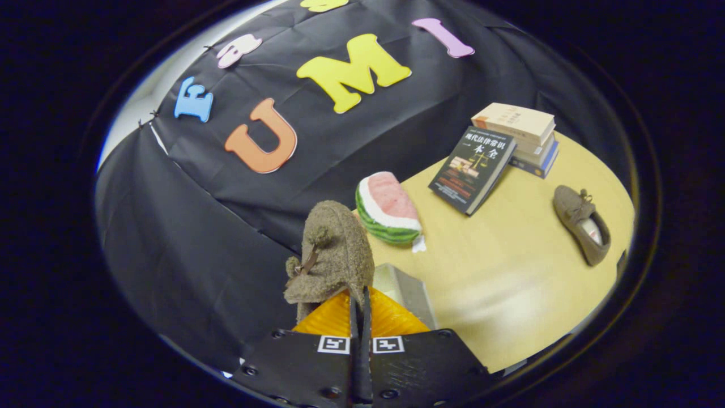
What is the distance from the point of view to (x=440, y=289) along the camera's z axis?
13.92 inches

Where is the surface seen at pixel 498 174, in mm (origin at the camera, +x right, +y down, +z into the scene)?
(339, -94, 376)

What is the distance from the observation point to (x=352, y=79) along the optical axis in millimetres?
508

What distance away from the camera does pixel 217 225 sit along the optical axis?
0.688 metres

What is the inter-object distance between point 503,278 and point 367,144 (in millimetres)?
680

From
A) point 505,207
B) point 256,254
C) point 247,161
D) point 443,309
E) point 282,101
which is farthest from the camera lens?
point 256,254

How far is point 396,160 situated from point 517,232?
1.847 ft

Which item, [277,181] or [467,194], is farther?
[277,181]

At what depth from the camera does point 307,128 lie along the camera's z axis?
0.629 m

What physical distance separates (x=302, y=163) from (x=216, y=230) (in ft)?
1.981

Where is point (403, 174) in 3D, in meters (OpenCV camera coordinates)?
(0.157, -0.161, 0.783)

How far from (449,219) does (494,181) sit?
17.9cm

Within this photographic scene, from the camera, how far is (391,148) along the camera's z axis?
0.703m

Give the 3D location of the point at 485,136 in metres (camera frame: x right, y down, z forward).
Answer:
(0.347, -0.237, 0.419)

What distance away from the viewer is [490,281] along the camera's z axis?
0.953 feet

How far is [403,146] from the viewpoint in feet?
2.295

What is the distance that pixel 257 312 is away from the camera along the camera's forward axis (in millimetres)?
669

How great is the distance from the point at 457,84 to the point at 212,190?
52.04 inches

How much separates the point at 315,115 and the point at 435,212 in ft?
1.928

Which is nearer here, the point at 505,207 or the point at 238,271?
the point at 505,207

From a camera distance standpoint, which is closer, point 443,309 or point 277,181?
point 443,309

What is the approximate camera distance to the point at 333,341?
6.0cm

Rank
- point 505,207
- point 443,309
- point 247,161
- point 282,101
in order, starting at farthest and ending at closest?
point 247,161
point 282,101
point 505,207
point 443,309
